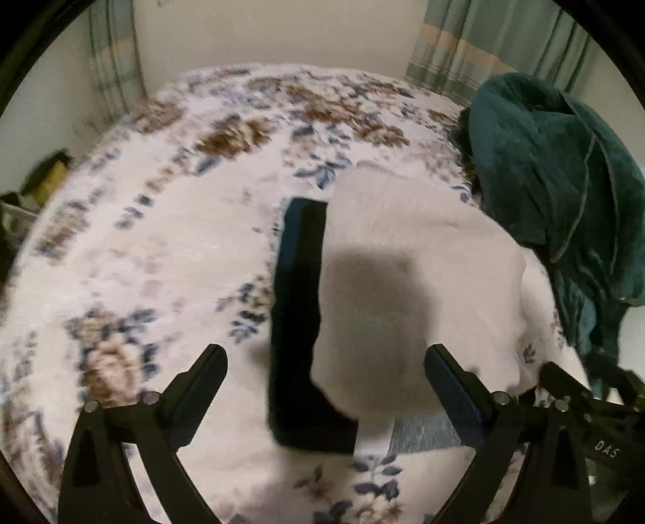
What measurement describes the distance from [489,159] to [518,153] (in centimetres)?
6.6

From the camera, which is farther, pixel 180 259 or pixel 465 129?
pixel 465 129

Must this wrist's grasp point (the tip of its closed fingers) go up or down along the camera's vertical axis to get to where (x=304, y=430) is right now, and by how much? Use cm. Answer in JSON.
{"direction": "down", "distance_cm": 9.7}

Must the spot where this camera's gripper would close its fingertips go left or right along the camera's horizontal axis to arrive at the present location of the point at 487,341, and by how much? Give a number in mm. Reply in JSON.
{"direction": "right", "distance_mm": 122}

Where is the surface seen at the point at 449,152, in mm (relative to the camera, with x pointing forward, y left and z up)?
(485, -296, 281)

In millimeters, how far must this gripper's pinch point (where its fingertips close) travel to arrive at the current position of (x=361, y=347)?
34

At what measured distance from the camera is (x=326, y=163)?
0.408m

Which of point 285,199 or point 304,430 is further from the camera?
point 285,199

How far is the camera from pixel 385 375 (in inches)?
5.89

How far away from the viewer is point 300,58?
2.783ft

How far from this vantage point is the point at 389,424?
0.548ft

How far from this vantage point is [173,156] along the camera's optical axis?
1.248 ft

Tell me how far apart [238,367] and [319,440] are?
115mm

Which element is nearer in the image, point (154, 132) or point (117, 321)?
point (117, 321)

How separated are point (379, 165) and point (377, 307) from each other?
35.4 centimetres

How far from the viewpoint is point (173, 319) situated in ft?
0.801

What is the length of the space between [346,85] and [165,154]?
1.857 ft

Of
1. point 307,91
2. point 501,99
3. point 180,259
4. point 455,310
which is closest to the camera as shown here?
point 455,310

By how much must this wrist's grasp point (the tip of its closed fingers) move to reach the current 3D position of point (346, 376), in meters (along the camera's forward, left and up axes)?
(0.020, -0.014, -0.034)

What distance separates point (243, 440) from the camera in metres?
0.199

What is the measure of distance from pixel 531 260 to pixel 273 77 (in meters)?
0.890

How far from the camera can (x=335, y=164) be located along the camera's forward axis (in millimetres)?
409

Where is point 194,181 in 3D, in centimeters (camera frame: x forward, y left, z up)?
(35.2, 21.8, 14.9)

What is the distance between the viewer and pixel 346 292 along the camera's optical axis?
6.11 inches

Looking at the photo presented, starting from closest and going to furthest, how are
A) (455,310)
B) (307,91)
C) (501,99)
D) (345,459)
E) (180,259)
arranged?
(455,310), (345,459), (180,259), (501,99), (307,91)

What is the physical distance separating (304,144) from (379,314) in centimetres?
39.1

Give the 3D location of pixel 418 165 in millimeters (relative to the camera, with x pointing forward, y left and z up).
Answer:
(441, -187, 212)
